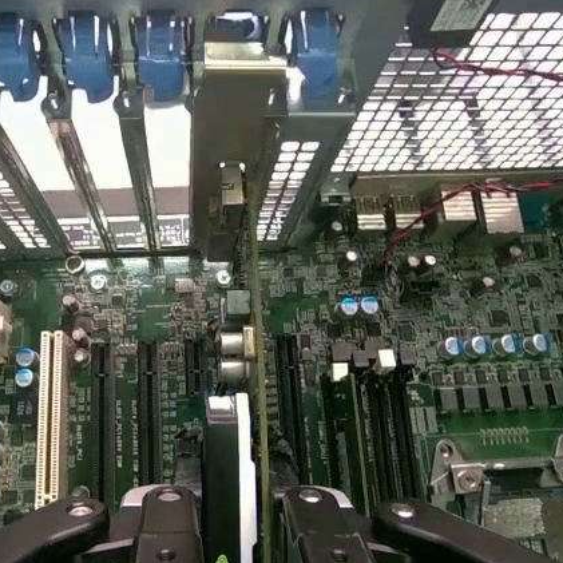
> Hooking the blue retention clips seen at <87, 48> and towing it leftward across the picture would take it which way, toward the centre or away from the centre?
away from the centre
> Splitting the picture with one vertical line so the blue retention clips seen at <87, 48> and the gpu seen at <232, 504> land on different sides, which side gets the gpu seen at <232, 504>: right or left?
right
